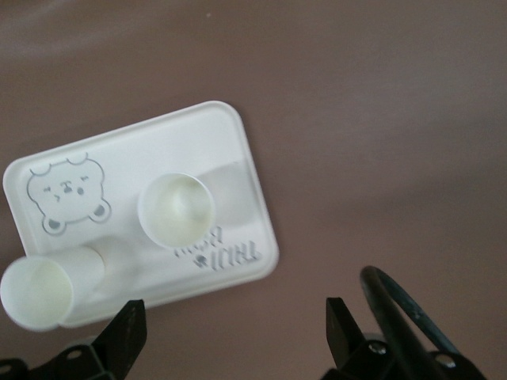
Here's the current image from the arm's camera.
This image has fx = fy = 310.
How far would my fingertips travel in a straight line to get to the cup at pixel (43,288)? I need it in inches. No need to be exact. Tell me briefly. The cup at pixel (43,288) sits 11 inches from the gripper's fingertips.
